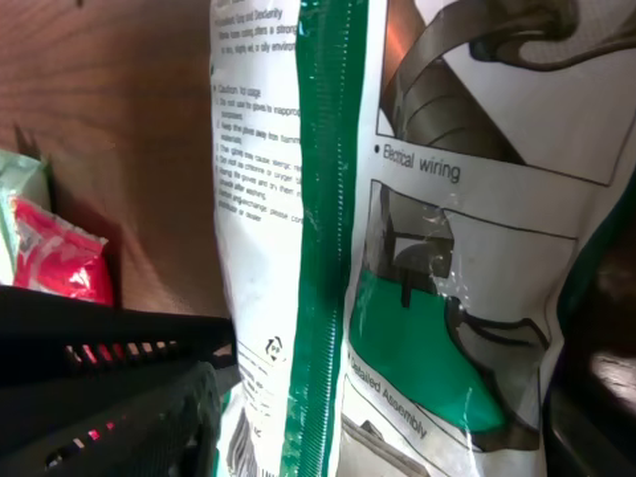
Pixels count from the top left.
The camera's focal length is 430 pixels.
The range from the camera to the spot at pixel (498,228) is 7.2 centimeters.
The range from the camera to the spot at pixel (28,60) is 29.4 centimeters.
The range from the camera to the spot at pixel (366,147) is 9.2 centimeters.
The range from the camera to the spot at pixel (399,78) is 8.3 centimeters.
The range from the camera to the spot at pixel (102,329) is 15.3 centimeters.
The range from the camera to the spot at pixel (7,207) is 30.2 centimeters.
